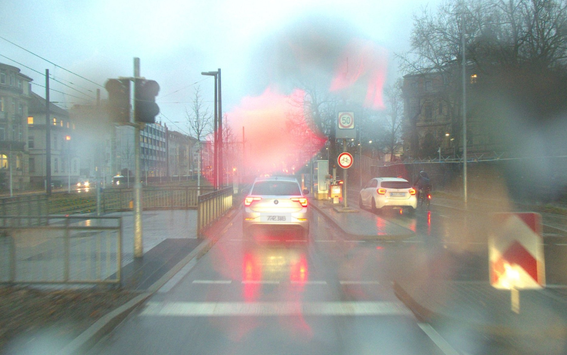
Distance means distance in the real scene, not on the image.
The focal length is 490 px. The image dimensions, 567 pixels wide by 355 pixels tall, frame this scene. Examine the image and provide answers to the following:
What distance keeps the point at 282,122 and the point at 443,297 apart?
14.3 meters

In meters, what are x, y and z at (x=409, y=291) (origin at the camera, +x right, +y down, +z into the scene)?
(1.39, 1.19, 5.41)

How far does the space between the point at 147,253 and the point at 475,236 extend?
6.19 meters

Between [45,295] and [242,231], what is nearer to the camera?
[45,295]

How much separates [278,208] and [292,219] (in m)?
0.41

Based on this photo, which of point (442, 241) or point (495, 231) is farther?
point (442, 241)

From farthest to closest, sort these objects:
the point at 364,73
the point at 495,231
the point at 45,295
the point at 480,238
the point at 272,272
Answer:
1. the point at 364,73
2. the point at 272,272
3. the point at 45,295
4. the point at 480,238
5. the point at 495,231

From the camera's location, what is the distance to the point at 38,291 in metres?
6.33

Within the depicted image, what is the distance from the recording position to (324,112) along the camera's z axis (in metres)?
19.1

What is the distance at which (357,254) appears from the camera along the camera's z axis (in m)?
19.4

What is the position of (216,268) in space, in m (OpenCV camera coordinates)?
(-1.12, 1.43, 8.22)

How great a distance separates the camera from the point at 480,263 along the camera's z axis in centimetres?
523

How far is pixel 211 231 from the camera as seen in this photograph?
13.1m

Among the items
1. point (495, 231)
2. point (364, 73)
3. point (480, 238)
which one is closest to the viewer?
point (495, 231)

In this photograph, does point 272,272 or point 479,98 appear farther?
point 272,272

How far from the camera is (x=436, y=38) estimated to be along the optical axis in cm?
531

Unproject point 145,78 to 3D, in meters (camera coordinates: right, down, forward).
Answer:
(-2.43, -1.66, 8.71)

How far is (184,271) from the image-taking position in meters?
7.88

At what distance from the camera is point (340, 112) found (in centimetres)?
1894

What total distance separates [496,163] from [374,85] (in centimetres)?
1394

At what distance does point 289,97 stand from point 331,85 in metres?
1.64

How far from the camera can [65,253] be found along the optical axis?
6.43 m

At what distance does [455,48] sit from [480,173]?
130cm
